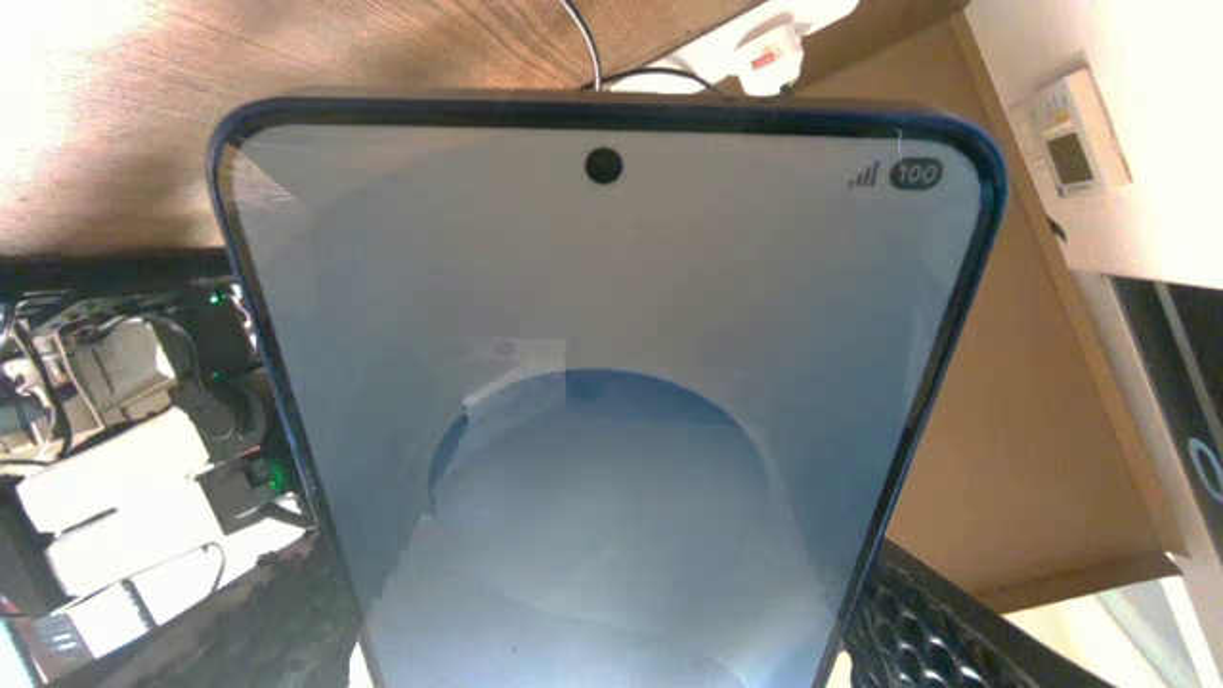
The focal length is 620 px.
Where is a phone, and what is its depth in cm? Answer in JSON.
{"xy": [608, 297], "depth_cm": 6.9}
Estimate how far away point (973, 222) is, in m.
0.07
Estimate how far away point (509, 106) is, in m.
0.06
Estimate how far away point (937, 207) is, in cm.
6.4
